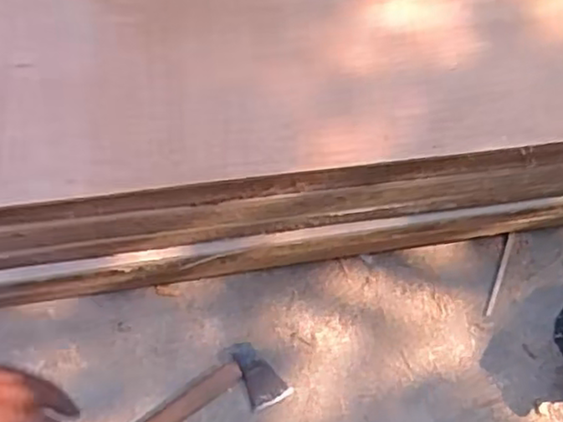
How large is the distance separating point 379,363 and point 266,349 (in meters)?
0.173

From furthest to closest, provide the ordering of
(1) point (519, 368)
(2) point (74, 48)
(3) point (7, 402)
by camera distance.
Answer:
(1) point (519, 368)
(2) point (74, 48)
(3) point (7, 402)

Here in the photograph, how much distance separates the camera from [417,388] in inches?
39.13

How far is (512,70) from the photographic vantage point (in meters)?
0.701

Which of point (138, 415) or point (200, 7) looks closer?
point (200, 7)

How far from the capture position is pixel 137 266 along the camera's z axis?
3.126 ft

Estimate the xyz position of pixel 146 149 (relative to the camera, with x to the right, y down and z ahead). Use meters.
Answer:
(-0.135, -0.065, 0.747)

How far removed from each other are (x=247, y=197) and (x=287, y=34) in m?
0.188

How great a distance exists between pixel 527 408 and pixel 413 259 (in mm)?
288

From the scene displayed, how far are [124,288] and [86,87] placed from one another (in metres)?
0.377

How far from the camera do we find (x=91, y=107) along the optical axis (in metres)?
0.774

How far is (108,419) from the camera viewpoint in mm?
1037

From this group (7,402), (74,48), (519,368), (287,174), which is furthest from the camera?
(519,368)

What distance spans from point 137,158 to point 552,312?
0.665 m

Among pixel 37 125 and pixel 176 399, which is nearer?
pixel 37 125

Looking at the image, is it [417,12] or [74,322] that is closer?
[417,12]

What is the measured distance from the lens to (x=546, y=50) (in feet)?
2.301

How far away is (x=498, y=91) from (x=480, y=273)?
417 millimetres

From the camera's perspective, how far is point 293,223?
2.856 ft

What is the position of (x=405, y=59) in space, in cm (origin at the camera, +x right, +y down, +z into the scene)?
(13.9, -16.9, 73.0)

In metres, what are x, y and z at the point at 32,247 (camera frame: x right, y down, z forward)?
(-0.288, 0.043, 0.879)

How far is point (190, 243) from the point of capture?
3.011ft

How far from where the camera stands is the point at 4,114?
79.0cm
